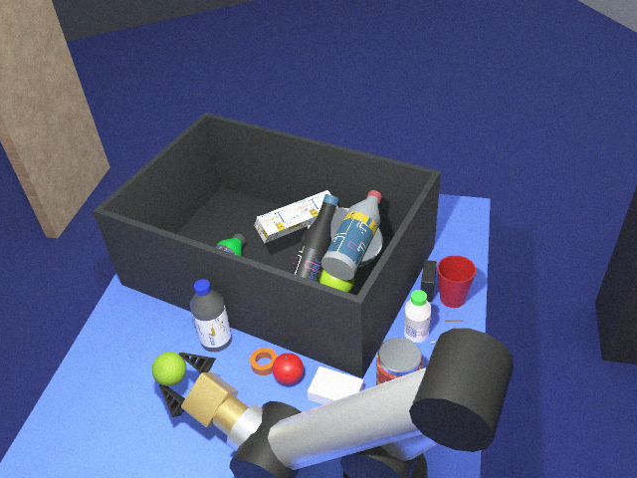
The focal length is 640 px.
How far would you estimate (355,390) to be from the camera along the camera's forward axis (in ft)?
3.867

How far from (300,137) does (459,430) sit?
2.748ft

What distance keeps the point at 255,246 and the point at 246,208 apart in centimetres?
14.4

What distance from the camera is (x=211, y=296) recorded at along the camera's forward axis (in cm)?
122.2

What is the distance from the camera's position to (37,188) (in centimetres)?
253.7

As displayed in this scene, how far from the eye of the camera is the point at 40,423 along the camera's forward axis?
1204mm

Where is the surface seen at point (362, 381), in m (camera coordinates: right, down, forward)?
(0.083, 0.266, 1.193)

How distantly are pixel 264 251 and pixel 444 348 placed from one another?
2.429 ft

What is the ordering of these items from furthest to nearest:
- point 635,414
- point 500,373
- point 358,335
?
1. point 635,414
2. point 358,335
3. point 500,373

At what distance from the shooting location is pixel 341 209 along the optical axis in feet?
4.761

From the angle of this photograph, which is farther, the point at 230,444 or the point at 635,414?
the point at 635,414

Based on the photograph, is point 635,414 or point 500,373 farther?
point 635,414

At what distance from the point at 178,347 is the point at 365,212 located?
0.471 metres

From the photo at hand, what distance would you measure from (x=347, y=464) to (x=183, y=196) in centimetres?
81.4

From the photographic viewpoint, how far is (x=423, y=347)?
1279 millimetres

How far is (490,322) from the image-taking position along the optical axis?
7.368 ft

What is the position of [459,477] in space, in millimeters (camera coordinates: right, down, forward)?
(238, 402, 1078)

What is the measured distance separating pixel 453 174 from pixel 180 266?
1.844 meters

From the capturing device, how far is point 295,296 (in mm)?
1161

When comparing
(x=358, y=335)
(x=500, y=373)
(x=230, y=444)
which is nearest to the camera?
(x=500, y=373)

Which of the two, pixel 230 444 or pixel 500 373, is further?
pixel 230 444

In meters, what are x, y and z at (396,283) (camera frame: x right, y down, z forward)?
(0.154, 0.087, 1.262)

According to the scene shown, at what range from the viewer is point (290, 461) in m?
1.007
